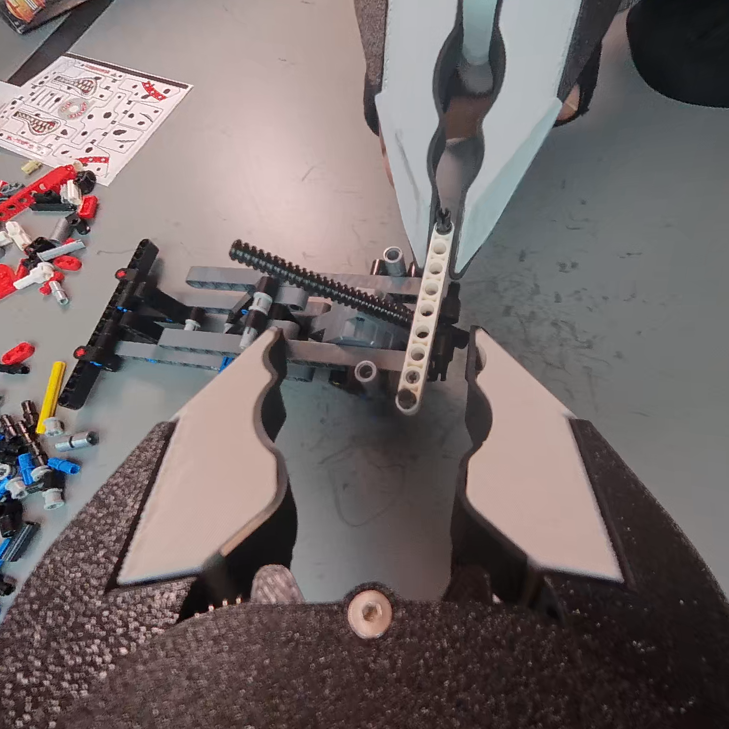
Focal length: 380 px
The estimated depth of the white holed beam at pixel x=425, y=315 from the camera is 0.134 m.
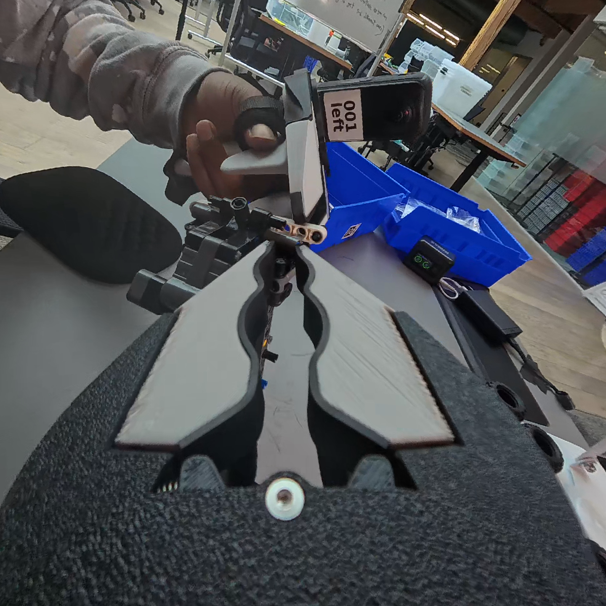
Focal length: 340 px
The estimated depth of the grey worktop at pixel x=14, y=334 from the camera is 0.256 m.
